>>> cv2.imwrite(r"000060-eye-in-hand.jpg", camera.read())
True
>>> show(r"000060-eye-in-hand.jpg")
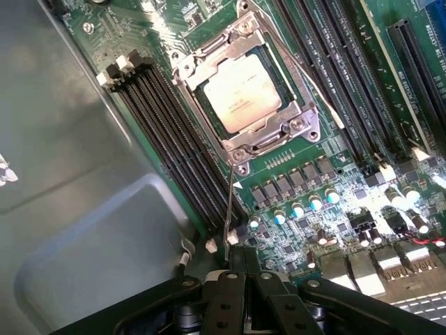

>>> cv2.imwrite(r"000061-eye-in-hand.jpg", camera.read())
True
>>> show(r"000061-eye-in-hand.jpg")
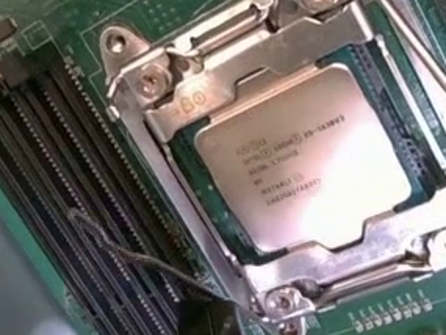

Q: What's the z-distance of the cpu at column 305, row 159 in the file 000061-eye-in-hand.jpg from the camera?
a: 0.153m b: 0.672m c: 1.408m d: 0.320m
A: a: 0.153m
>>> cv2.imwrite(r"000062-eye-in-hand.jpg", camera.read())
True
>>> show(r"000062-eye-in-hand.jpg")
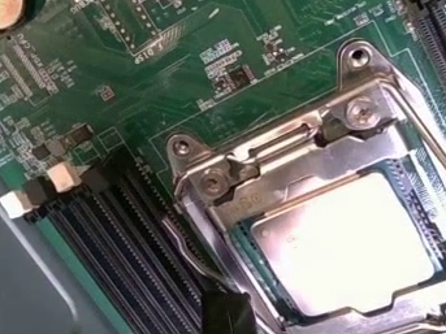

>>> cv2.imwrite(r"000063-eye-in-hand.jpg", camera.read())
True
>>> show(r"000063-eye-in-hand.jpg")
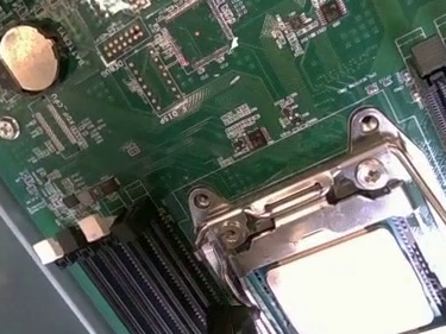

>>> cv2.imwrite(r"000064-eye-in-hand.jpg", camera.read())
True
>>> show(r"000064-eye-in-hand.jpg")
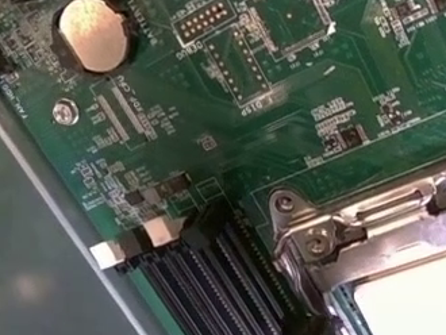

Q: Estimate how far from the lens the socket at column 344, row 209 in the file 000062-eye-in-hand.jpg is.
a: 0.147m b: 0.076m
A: a: 0.147m
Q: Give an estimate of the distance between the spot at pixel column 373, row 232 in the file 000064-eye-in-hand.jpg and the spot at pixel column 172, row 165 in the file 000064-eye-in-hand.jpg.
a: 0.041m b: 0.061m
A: b: 0.061m
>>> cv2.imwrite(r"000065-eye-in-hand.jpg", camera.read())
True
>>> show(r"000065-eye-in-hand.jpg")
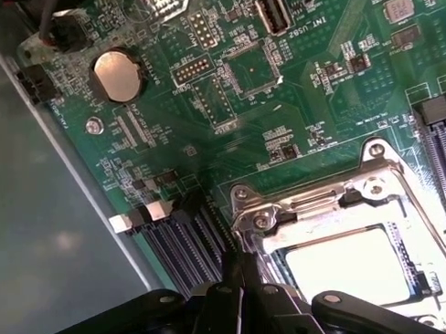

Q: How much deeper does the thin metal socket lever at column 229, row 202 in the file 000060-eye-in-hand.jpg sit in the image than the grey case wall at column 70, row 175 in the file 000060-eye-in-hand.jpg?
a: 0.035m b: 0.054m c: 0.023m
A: b: 0.054m
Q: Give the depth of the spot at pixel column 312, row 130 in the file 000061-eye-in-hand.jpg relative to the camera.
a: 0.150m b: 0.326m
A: a: 0.150m
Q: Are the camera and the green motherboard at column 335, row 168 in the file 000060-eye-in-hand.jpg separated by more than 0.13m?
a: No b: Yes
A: b: Yes
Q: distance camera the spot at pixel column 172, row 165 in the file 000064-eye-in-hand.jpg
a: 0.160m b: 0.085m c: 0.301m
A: a: 0.160m
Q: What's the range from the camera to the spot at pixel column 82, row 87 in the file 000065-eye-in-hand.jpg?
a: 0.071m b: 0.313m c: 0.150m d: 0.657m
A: c: 0.150m
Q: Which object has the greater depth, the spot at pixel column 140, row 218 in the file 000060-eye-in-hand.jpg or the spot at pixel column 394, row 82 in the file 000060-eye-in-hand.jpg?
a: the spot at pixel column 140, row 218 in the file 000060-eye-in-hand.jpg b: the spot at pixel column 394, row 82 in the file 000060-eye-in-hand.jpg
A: a: the spot at pixel column 140, row 218 in the file 000060-eye-in-hand.jpg
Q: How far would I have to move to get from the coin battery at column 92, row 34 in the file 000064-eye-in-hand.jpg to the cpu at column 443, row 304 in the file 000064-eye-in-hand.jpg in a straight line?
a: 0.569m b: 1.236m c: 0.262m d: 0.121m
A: d: 0.121m
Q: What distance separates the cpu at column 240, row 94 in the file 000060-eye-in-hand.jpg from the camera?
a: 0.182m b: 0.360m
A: a: 0.182m
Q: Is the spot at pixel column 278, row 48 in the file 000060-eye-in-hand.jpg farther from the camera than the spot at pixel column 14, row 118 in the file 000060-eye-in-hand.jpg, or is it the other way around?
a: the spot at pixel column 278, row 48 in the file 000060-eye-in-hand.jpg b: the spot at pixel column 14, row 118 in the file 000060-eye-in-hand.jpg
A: a: the spot at pixel column 278, row 48 in the file 000060-eye-in-hand.jpg
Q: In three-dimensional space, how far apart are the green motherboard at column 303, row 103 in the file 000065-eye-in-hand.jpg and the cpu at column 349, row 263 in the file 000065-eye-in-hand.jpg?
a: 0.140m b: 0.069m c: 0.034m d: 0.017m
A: b: 0.069m
